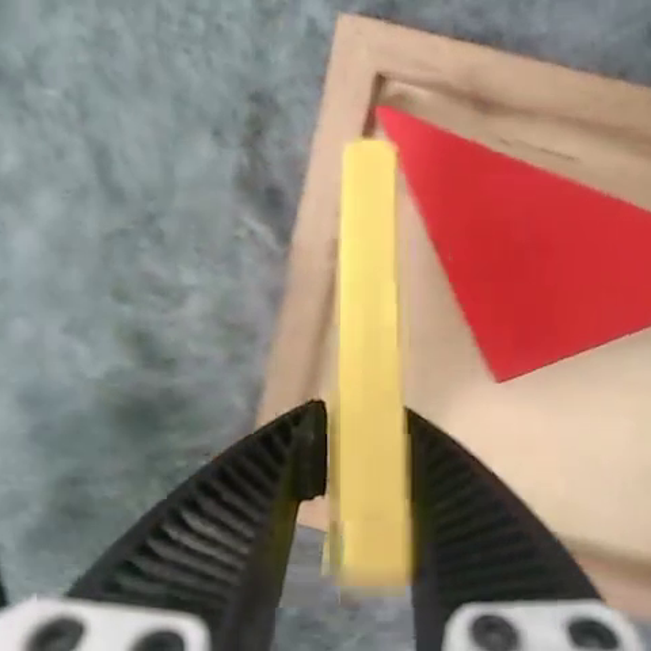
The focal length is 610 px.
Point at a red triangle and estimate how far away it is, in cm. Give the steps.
Location: (529, 301)
Edges: (509, 377), (584, 188)
Size in the image = √((584 − 509)² + (377 − 188)²) = 203 px
Real size ≈ 4.8 cm
Depth = focal length × real size ÷ size in the image = 610 × 4.8 ÷ 203 = 14.4 cm
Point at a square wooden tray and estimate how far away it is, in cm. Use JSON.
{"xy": [643, 444], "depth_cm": 15.6}
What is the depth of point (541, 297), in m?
0.146
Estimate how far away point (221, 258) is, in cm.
16.4
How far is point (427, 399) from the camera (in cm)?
16.4
